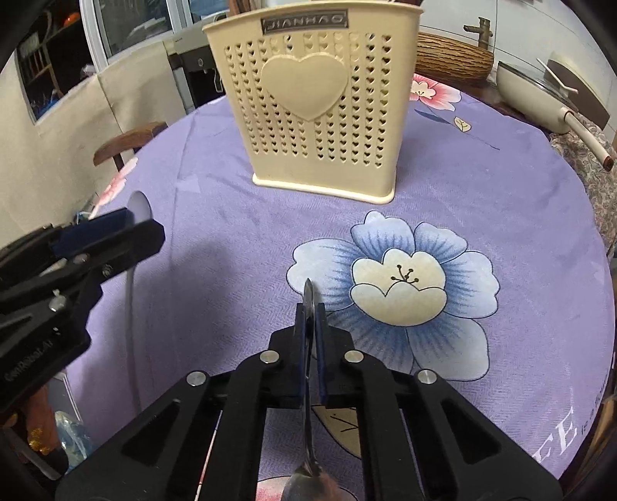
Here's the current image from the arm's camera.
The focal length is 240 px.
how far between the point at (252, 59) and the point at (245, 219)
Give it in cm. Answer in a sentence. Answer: They're about 12.7 cm apart.
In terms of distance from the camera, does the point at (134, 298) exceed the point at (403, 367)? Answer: yes
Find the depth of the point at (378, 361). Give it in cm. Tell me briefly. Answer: Roughly 7.6 cm from the viewpoint.
